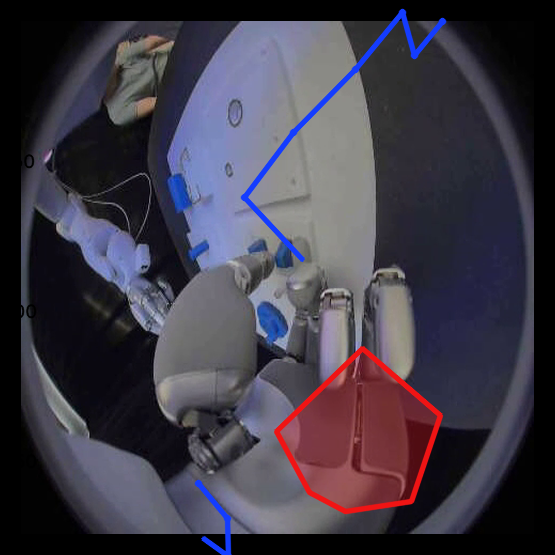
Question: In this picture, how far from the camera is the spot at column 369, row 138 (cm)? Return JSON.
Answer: {"value_cm": 6.6}

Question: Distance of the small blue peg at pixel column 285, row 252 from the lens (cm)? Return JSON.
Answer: {"value_cm": 13.2}

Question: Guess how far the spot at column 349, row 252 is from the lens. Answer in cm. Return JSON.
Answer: {"value_cm": 11.2}

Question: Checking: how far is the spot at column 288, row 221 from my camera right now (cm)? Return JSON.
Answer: {"value_cm": 13.4}

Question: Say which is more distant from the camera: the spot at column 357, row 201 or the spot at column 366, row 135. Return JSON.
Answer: {"value": "spot at column 357, row 201"}

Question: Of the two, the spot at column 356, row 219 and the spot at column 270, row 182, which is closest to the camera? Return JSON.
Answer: {"value": "spot at column 356, row 219"}

